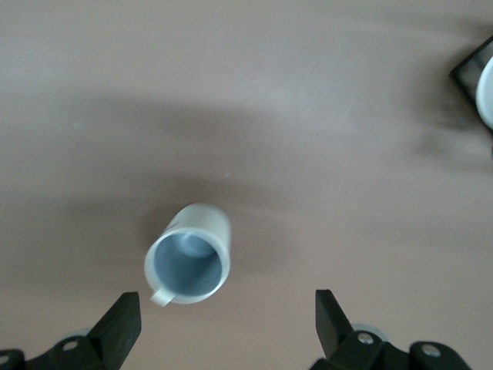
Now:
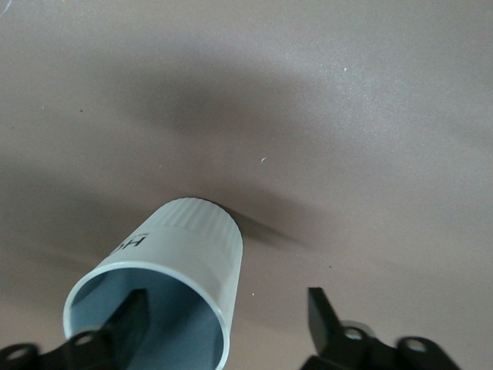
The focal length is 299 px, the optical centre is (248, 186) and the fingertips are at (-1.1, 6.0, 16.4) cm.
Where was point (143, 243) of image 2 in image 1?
[180, 223]
